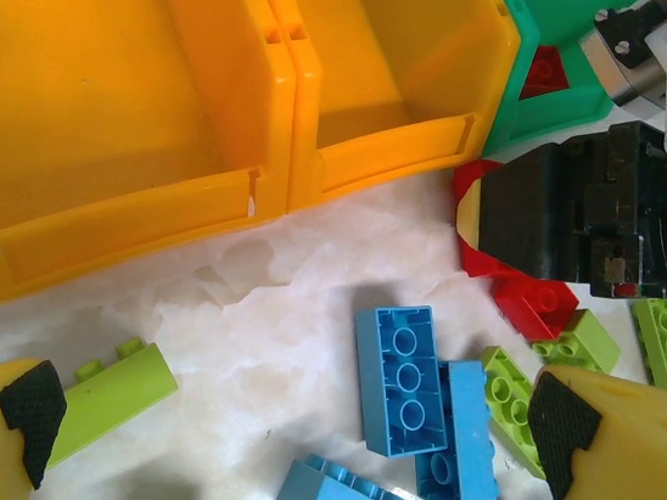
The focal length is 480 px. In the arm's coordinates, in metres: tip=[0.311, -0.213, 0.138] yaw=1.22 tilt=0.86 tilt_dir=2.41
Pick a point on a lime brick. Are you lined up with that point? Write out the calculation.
Lime brick: at (117, 394)
Going straight down, the gripper lands at: (176, 377)
Error right in the image ≈ -0.026 m
Error up in the image ≈ -0.005 m
Image right, in the arm's axes = (cos(yaw), sin(yaw)) = (cos(1.22), sin(1.22)) = (0.344, 0.939)
Image up, in the arm's axes = (-sin(yaw), cos(yaw)) = (-0.939, 0.344)
Move = error right * image right + error up * image up = -0.026 * (0.344, 0.939) + (-0.005) * (-0.939, 0.344) = (-0.004, -0.026) m
New position = tip + move = (0.311, -0.213) + (-0.004, -0.026) = (0.307, -0.239) m
Distance to move = sqrt((-0.004)^2 + (-0.026)^2) = 0.026 m
Lined up (within 0.02 m)? 0.026 >= 0.02, so no
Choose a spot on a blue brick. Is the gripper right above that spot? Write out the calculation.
Blue brick: at (402, 378)
Going straight down, the gripper lands at: (176, 377)
Error right in the image ≈ 0.102 m
Error up in the image ≈ 0.000 m
Image right, in the arm's axes = (cos(yaw), sin(yaw)) = (cos(1.22), sin(1.22)) = (0.344, 0.939)
Image up, in the arm's axes = (-sin(yaw), cos(yaw)) = (-0.939, 0.344)
Move = error right * image right + error up * image up = 0.102 * (0.344, 0.939) + 0.000 * (-0.939, 0.344) = (0.035, 0.096) m
New position = tip + move = (0.311, -0.213) + (0.035, 0.096) = (0.346, -0.117) m
Distance to move = sqrt(0.035^2 + 0.096^2) = 0.102 m
Lined up (within 0.02 m)? 0.102 >= 0.02, so no
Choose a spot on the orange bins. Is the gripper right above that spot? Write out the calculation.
Orange bins: at (93, 99)
Going straight down, the gripper lands at: (176, 377)
Error right in the image ≈ -0.049 m
Error up in the image ≈ 0.120 m
Image right, in the arm's axes = (cos(yaw), sin(yaw)) = (cos(1.22), sin(1.22)) = (0.344, 0.939)
Image up, in the arm's axes = (-sin(yaw), cos(yaw)) = (-0.939, 0.344)
Move = error right * image right + error up * image up = -0.049 * (0.344, 0.939) + 0.120 * (-0.939, 0.344) = (-0.130, -0.005) m
New position = tip + move = (0.311, -0.213) + (-0.130, -0.005) = (0.181, -0.218) m
Distance to move = sqrt((-0.130)^2 + (-0.005)^2) = 0.130 m
Lined up (within 0.02 m)? 0.130 >= 0.02, so no
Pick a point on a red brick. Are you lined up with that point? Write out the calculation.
Red brick: at (532, 303)
Going straight down, the gripper lands at: (176, 377)
Error right in the image ≈ 0.184 m
Error up in the image ≈ 0.040 m
Image right, in the arm's axes = (cos(yaw), sin(yaw)) = (cos(1.22), sin(1.22)) = (0.344, 0.939)
Image up, in the arm's axes = (-sin(yaw), cos(yaw)) = (-0.939, 0.344)
Move = error right * image right + error up * image up = 0.184 * (0.344, 0.939) + 0.040 * (-0.939, 0.344) = (0.026, 0.187) m
New position = tip + move = (0.311, -0.213) + (0.026, 0.187) = (0.337, -0.026) m
Distance to move = sqrt(0.026^2 + 0.187^2) = 0.189 m
Lined up (within 0.02 m)? 0.189 >= 0.02, so no
